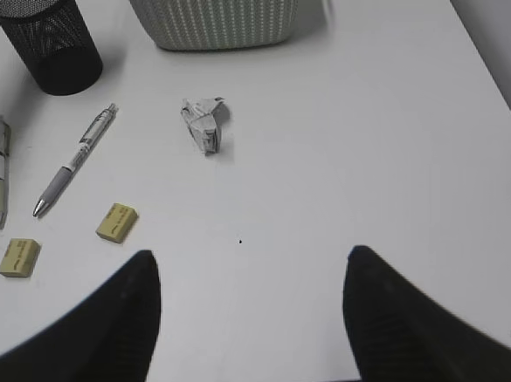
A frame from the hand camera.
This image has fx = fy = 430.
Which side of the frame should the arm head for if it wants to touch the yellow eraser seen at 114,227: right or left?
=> left
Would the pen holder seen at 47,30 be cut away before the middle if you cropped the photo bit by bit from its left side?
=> yes
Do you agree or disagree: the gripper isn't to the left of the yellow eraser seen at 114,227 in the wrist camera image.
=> agree
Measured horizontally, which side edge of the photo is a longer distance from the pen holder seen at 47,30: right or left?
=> right
